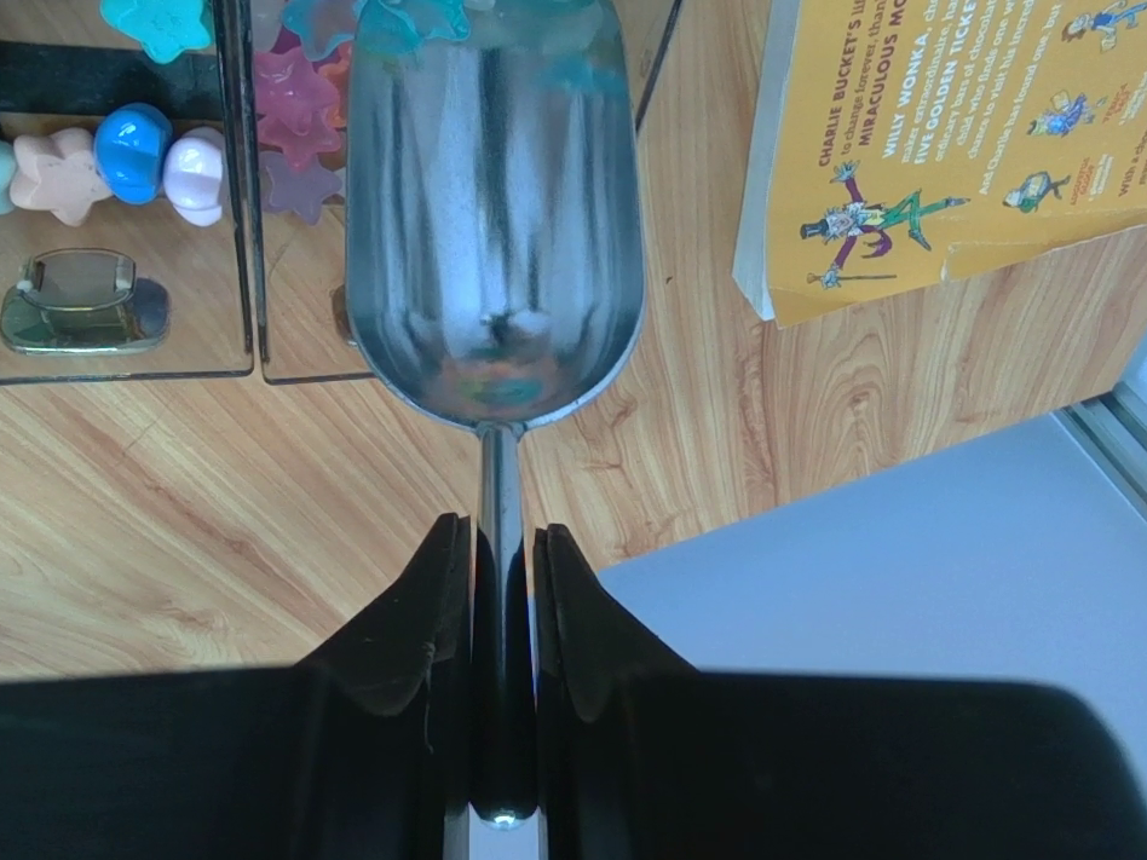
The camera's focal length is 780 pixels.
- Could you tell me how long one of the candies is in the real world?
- 0.024 metres.
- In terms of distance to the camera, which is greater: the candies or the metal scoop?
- The candies.
